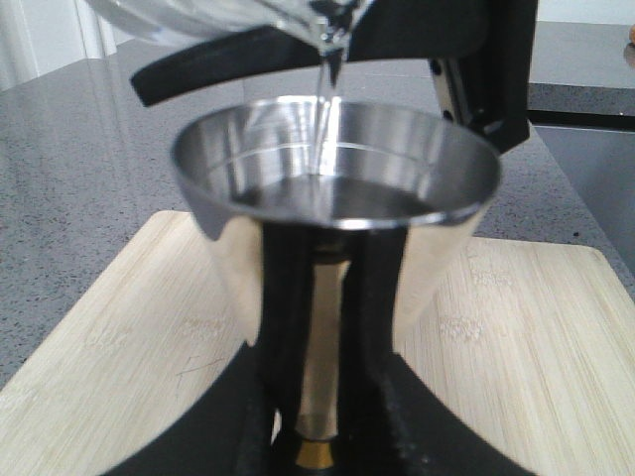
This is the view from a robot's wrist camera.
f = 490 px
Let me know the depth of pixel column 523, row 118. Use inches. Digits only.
5.5
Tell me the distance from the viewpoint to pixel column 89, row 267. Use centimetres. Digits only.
30.2
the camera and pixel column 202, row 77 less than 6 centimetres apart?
no
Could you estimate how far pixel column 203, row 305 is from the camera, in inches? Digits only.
9.7
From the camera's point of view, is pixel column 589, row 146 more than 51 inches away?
no
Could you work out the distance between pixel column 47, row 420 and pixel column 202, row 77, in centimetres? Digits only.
15.9
